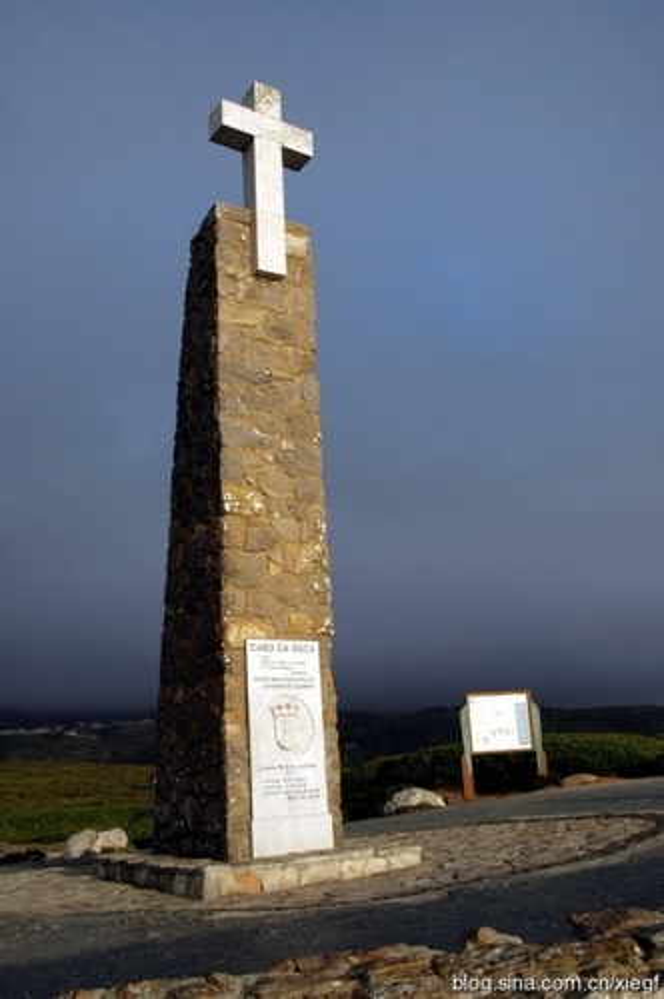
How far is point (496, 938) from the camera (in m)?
3.943
